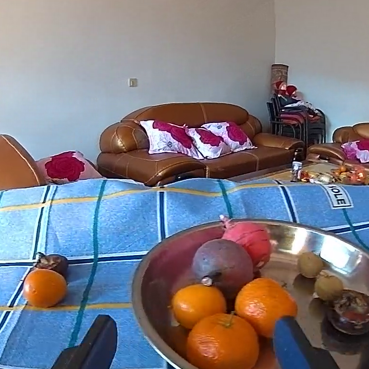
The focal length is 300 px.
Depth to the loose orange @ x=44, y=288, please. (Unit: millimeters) It's roughly 230 mm from the lens.
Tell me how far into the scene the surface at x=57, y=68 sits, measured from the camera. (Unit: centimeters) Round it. 229 cm, roughly.
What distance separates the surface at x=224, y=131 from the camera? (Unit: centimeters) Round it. 297 cm or so.
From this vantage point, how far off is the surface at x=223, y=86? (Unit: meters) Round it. Estimated at 3.64 m.
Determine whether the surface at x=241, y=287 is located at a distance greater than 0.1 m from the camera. Yes
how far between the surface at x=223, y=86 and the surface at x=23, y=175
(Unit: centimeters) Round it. Roughly 301 cm in a straight line.
